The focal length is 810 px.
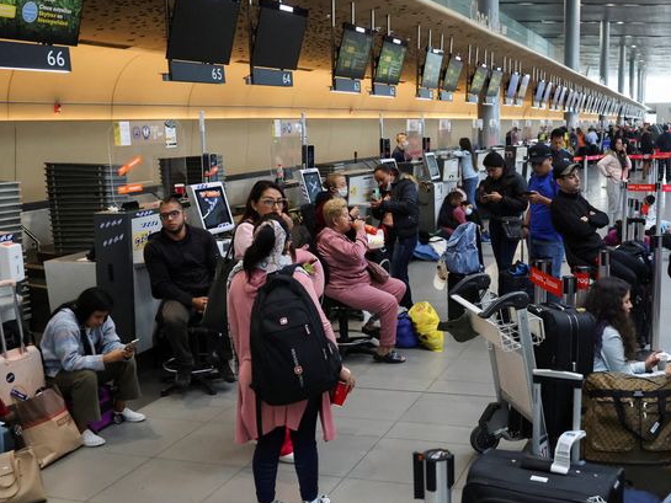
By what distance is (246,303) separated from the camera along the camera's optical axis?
3927mm

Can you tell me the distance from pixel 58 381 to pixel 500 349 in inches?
110

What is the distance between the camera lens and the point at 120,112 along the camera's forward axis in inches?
462

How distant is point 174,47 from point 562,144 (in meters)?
10.4

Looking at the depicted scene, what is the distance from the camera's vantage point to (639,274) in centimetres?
660

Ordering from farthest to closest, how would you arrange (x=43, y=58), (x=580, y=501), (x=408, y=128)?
(x=408, y=128) → (x=43, y=58) → (x=580, y=501)

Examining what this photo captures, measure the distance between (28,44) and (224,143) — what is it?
884 cm

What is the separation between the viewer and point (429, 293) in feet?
31.4

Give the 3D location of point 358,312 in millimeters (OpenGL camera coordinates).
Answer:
(243, -640, -8400)

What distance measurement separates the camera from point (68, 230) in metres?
7.77

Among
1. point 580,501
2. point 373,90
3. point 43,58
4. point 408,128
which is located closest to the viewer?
point 580,501

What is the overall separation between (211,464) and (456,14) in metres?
8.27

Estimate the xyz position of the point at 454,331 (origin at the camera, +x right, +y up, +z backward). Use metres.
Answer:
(0.60, -0.40, -4.04)

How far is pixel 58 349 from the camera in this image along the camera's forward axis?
16.8 ft

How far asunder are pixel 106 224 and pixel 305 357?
10.8 ft

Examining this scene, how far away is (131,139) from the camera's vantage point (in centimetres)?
813

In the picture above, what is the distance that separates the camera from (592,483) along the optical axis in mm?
2511

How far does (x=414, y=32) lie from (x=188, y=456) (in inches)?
354

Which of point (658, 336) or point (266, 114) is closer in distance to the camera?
point (658, 336)

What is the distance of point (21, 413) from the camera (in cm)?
480

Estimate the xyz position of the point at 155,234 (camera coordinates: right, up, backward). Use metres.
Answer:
(-1.42, 0.13, -6.38)

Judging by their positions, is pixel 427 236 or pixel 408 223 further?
pixel 427 236

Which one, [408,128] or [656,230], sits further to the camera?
[408,128]
